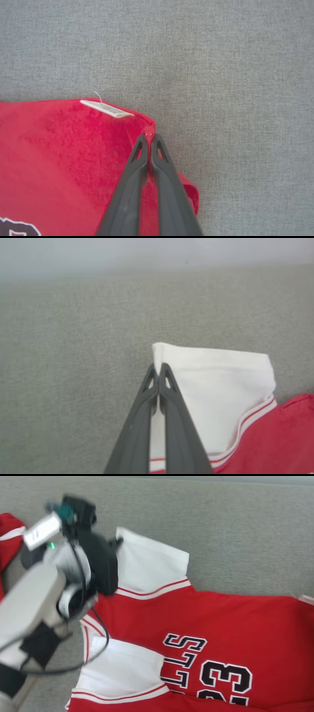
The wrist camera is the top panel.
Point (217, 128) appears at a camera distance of one hundred thirty-eight millimetres.
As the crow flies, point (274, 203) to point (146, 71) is one hundred sixty millimetres.
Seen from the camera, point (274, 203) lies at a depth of one hundred thirty-seven millimetres.
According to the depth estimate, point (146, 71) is one hundred forty-three millimetres from the camera.
